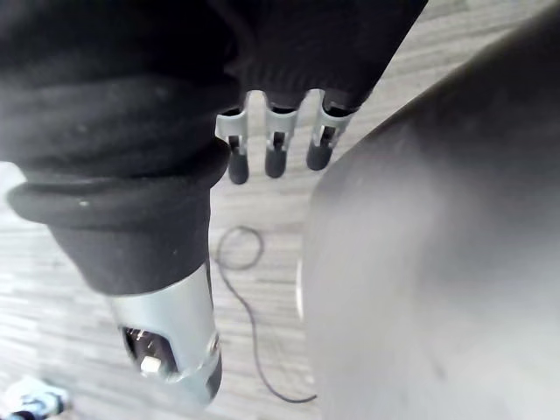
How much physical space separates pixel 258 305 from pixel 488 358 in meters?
0.572

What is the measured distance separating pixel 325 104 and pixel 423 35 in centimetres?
59.5

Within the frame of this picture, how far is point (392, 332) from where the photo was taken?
112 mm

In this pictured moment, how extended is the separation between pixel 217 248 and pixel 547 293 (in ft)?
2.148

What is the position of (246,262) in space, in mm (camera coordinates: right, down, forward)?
(-68, 105, 649)

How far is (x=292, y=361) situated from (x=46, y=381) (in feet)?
3.166

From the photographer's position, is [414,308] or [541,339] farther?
[414,308]

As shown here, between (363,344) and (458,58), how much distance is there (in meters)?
0.618

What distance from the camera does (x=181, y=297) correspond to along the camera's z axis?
73 mm

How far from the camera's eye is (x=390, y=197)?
0.133 metres

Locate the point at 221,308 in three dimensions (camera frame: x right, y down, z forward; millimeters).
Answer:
(-132, 223, 668)

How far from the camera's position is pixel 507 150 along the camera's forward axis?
0.096m

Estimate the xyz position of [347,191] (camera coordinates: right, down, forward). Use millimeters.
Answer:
(47, -18, 167)

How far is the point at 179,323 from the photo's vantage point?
0.074 m

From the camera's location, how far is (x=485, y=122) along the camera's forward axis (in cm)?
10.6

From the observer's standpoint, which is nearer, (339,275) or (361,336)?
(361,336)

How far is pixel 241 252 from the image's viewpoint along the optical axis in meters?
0.658

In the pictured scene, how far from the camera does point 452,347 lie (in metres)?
0.093

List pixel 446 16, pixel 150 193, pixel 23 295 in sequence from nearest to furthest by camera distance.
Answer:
pixel 150 193 → pixel 446 16 → pixel 23 295

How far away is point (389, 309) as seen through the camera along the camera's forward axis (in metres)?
0.116

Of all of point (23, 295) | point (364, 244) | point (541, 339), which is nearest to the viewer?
point (541, 339)

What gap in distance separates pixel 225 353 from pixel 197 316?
65.5cm

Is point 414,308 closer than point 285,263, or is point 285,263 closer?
point 414,308
